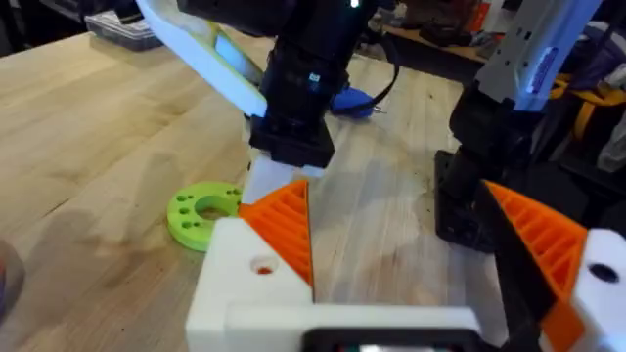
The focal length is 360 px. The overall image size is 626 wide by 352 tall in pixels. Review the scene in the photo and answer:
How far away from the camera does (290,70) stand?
24.6 centimetres

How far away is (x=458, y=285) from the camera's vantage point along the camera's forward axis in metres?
0.368

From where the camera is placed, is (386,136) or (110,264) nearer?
(110,264)

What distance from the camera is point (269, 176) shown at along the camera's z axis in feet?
0.914

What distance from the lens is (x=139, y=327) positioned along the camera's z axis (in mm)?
274

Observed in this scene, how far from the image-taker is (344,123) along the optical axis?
60.2 centimetres

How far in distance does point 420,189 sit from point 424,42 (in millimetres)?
1385

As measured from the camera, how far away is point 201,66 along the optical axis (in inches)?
9.19

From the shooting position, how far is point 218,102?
0.578m

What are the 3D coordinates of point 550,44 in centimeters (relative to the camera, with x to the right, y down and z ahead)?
(22.8, -12.8, 33.8)

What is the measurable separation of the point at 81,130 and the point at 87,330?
286 millimetres

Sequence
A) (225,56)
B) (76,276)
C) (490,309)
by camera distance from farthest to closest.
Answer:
(490,309), (76,276), (225,56)

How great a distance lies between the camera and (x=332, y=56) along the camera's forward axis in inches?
9.48

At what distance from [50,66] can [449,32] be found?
1657 mm

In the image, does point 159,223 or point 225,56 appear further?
point 159,223

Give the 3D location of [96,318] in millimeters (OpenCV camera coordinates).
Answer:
(-164, 107, 273)

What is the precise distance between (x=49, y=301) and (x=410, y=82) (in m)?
0.769

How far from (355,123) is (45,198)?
17.38 inches

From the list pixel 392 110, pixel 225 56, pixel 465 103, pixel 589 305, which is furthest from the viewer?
pixel 392 110

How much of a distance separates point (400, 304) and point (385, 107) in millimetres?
437

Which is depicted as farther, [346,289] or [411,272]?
[411,272]

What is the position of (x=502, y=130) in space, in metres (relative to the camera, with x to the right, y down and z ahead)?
(0.211, -0.054, 0.391)

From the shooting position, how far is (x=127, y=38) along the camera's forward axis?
65.7 centimetres
